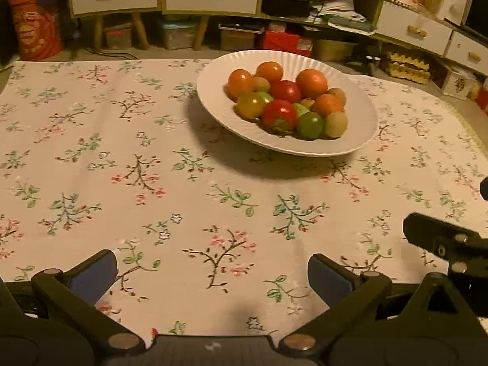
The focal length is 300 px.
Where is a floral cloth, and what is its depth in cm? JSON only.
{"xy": [86, 158], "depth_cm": 28.3}
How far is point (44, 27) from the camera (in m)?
1.058
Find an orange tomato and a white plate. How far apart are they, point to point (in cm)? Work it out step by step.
Orange tomato: pixel (240, 80), depth ≈ 31.6 cm
White plate: pixel (211, 84), depth ≈ 32.6 cm
Difference in the image plane ≈ 3.2 cm
Depth difference = 32.6 - 31.6 = 1.0 cm
Total distance = sqrt(difference in the image plane^2 + depth difference^2) = sqrt(3.2^2 + 1.0^2) = 3.4 cm
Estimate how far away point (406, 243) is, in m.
0.232
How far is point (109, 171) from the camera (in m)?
0.275
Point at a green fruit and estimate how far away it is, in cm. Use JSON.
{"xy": [311, 124], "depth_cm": 28.6}
